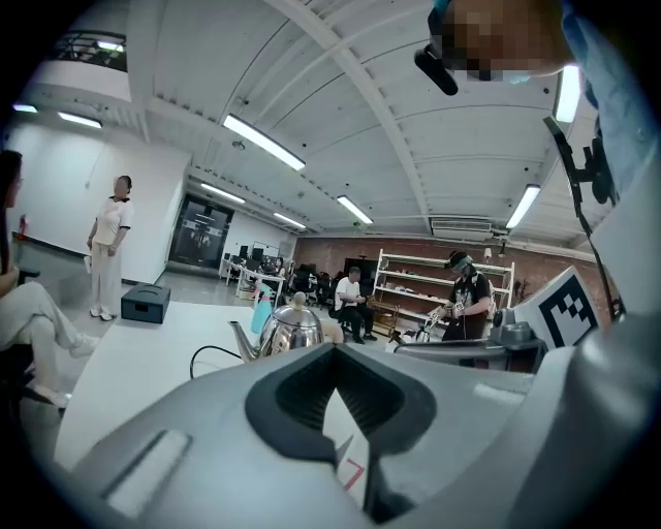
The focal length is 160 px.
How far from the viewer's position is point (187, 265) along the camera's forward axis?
377.1 cm

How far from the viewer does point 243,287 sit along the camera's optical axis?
342.8 cm

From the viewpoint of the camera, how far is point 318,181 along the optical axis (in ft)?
9.743

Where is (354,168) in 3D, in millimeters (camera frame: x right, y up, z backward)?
(381, 1636, -2349)

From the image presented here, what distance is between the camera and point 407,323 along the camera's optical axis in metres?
3.482

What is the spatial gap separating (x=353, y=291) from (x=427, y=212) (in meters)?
2.290

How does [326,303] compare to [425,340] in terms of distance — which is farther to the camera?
[326,303]

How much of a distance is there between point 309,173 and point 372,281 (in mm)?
3025

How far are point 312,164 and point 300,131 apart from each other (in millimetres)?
738

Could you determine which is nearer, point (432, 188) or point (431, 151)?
point (431, 151)

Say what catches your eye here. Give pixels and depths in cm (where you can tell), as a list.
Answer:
- kettle (293, 329): 24.5 cm
- tabletop (128, 362)

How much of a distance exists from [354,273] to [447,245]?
261.1 centimetres

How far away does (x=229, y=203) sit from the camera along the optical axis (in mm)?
4131

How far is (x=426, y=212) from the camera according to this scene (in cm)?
285.9

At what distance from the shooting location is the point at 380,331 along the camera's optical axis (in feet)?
10.589

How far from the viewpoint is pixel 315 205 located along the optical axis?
4119 mm

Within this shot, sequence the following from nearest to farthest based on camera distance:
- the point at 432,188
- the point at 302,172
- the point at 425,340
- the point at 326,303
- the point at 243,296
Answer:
the point at 425,340, the point at 432,188, the point at 302,172, the point at 243,296, the point at 326,303

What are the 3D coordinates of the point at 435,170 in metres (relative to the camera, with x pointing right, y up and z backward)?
(1.521, 1.411, -1.842)
